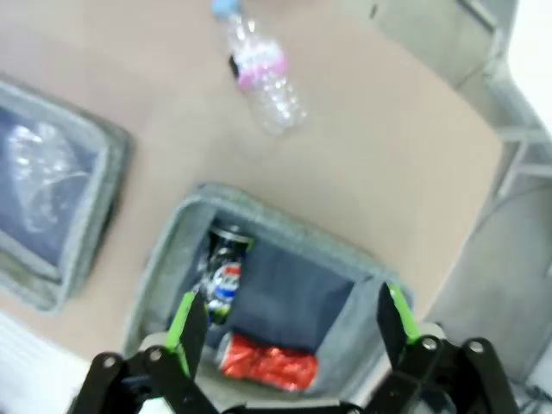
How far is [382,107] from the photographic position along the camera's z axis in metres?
0.37

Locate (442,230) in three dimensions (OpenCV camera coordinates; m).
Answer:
(0.242, 0.020, 0.413)

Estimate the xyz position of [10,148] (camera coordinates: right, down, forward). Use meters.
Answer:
(-0.341, -0.088, 0.297)

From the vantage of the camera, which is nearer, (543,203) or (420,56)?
(420,56)

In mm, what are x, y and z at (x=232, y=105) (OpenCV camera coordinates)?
(-48, -127, 343)

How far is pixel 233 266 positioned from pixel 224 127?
155 millimetres

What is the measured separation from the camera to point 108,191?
290 mm

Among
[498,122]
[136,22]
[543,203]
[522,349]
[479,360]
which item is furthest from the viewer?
[522,349]

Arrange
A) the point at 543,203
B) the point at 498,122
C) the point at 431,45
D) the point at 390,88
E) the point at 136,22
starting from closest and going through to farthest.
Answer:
the point at 136,22 → the point at 390,88 → the point at 431,45 → the point at 498,122 → the point at 543,203

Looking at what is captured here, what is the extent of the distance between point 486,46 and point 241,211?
74.31 inches

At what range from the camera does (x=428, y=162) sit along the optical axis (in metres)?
0.39

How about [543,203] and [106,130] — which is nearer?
[106,130]

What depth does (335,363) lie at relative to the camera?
0.41 metres

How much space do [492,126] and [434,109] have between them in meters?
1.47

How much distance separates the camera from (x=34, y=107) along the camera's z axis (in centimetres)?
29.0

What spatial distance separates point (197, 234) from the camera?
1.149 ft

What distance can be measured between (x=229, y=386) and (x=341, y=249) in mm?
222

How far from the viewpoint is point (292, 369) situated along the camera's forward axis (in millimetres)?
362

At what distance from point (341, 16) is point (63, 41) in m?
0.36

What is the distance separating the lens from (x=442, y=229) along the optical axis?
0.41 metres

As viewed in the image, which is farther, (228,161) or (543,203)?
(543,203)

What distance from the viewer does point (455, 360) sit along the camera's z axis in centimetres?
8.7

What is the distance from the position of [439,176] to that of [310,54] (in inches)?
9.38
